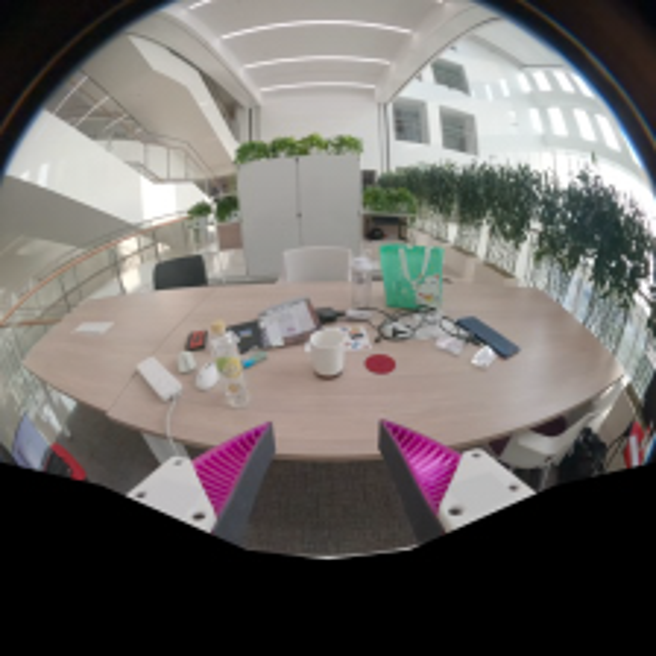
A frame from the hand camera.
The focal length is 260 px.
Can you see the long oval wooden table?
Yep
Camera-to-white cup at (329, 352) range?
Approximately 0.62 metres
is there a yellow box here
Nope
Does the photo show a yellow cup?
Nope
